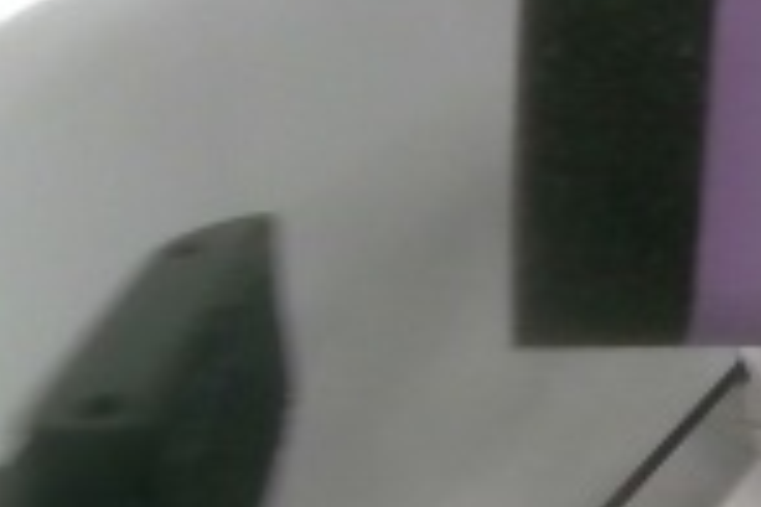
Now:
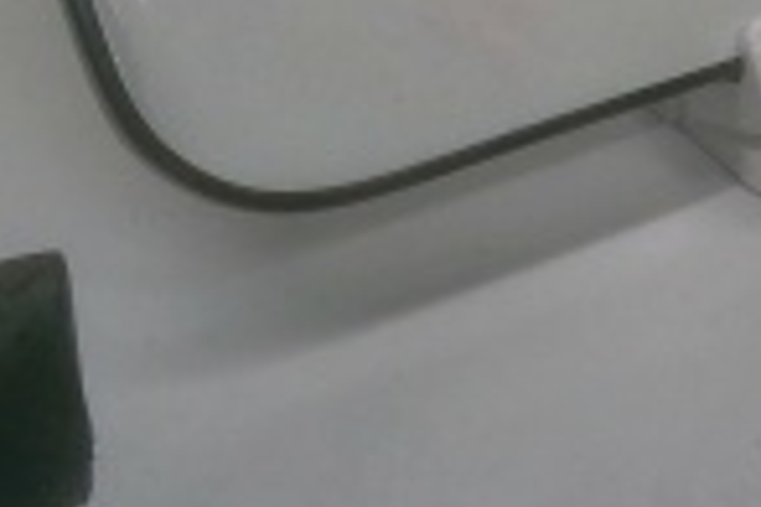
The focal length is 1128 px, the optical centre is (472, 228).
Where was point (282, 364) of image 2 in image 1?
out of view
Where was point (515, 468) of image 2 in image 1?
out of view
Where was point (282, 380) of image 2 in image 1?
out of view
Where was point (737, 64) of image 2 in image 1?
out of view
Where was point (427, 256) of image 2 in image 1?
out of view
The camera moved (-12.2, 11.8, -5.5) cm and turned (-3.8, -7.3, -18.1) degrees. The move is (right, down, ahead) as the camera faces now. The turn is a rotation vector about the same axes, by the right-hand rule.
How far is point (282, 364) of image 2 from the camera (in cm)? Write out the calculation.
In image 1: out of view, so can't triangulate
Depth by eye ≈ 19.3 cm
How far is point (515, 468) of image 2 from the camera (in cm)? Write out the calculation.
In image 1: out of view, so can't triangulate
Depth by eye ≈ 18.2 cm
